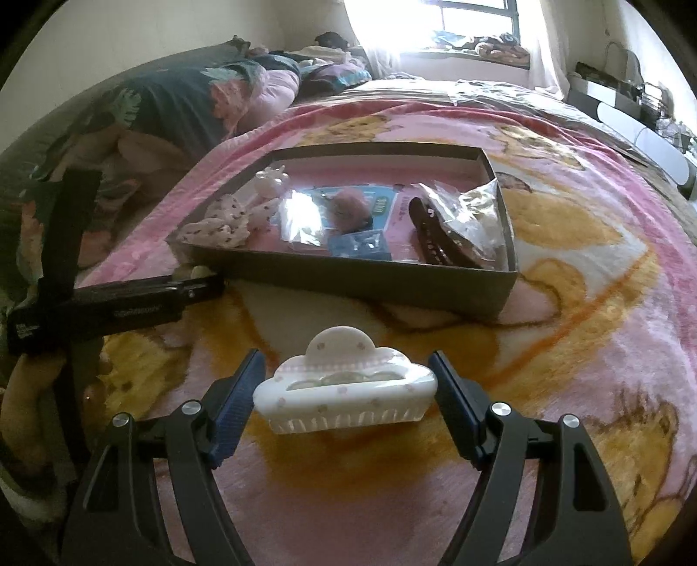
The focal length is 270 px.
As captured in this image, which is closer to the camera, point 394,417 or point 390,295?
point 394,417

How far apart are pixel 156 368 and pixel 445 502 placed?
0.21m

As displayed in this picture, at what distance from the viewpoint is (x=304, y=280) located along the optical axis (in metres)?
0.19

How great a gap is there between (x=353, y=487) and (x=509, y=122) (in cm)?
68.2

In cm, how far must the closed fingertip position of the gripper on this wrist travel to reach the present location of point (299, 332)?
5.4

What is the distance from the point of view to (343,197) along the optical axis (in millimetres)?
219

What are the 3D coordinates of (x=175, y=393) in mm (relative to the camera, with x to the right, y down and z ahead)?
(-116, 73, 144)

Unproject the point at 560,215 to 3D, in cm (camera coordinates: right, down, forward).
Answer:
(23.4, -7.7, 21.5)

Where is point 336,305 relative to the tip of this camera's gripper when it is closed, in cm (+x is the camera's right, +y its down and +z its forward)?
(-0.8, -2.3, 5.5)

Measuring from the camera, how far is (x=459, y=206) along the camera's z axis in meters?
0.18

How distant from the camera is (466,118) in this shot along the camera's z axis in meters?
0.47

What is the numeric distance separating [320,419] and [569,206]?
337mm

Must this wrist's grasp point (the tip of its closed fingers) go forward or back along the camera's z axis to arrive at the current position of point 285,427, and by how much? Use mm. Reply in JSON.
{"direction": "back", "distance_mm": 33}

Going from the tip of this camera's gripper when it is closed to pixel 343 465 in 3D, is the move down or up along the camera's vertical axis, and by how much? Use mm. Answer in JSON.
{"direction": "down", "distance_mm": 51}

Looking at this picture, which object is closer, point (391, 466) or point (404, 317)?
point (391, 466)

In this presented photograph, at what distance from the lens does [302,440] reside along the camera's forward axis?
119 mm

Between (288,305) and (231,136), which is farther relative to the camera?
(231,136)

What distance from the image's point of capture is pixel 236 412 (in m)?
0.08

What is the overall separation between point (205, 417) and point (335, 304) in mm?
126

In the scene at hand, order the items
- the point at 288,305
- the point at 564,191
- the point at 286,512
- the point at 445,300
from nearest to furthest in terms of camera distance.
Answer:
the point at 286,512, the point at 445,300, the point at 288,305, the point at 564,191

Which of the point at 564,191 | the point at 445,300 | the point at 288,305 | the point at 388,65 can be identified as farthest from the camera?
the point at 388,65

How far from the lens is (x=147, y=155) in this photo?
43.8 centimetres

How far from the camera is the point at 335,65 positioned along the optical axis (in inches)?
41.91

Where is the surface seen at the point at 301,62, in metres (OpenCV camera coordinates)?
(-0.311, -1.567, 1.370)

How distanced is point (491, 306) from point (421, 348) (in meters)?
0.05

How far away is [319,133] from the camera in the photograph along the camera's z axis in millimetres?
492

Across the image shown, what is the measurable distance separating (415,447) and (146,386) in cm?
19.0
